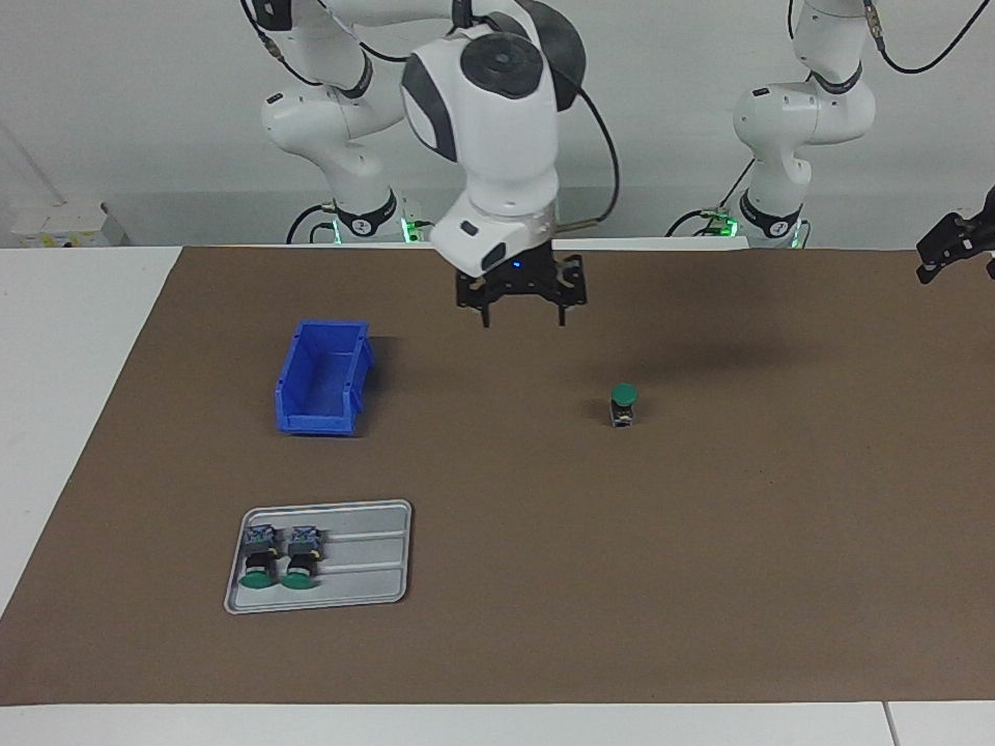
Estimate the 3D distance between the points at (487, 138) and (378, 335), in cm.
65.0
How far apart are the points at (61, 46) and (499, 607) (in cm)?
166.7
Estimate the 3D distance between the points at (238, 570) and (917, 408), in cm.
105.0
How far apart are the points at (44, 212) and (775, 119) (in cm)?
201.3
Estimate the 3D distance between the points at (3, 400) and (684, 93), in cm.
157.4
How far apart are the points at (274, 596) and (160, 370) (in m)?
0.464
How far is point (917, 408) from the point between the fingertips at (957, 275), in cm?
33.2
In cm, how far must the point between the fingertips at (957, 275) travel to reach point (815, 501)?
36.6
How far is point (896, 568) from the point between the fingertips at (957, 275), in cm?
40.5
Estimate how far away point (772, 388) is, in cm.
105.5
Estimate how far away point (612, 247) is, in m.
1.248
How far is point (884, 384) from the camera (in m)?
1.063
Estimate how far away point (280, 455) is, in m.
0.971
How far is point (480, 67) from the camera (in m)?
0.501
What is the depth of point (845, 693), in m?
0.790
